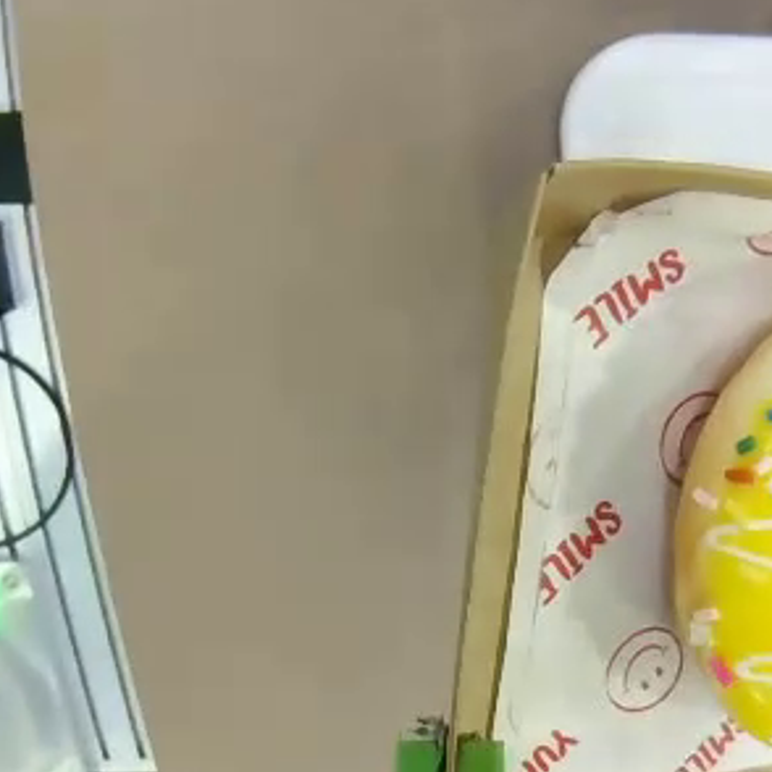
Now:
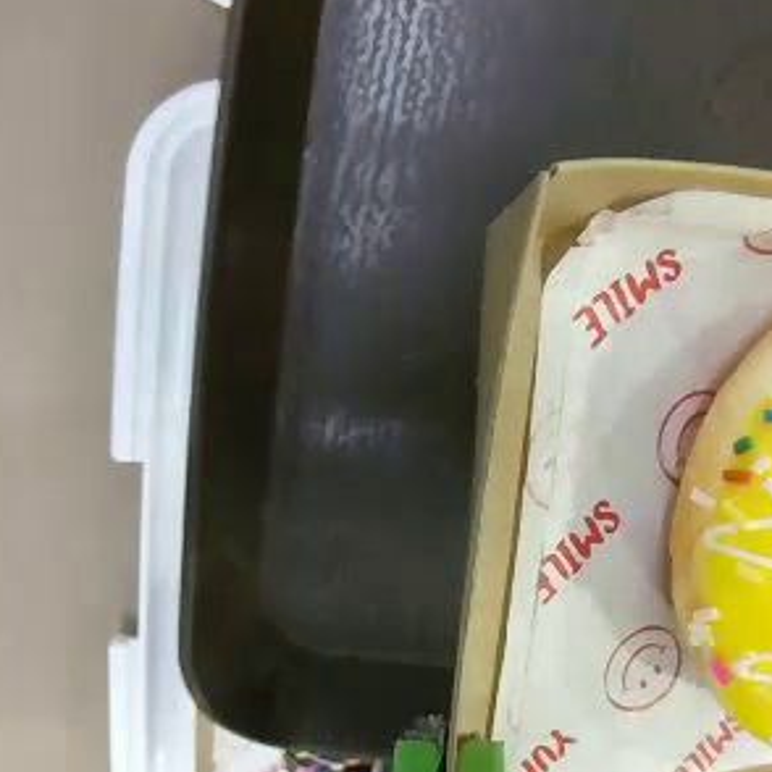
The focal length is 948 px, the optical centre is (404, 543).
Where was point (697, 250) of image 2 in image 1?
moved
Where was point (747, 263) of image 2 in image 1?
moved
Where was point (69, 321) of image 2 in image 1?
[495, 307]
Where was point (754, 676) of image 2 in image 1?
moved
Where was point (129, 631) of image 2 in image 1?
hidden
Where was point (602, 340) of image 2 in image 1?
moved
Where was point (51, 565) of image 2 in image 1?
hidden
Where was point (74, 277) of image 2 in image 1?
[495, 259]
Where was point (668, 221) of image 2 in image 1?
moved
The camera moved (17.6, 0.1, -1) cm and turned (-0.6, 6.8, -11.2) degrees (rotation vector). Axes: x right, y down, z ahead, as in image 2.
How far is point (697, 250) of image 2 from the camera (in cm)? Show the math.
In image 1: it moved, so can't triangulate
Depth by eye ≈ 15.9 cm
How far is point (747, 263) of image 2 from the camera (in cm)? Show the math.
In image 1: it moved, so can't triangulate
Depth by eye ≈ 16.1 cm
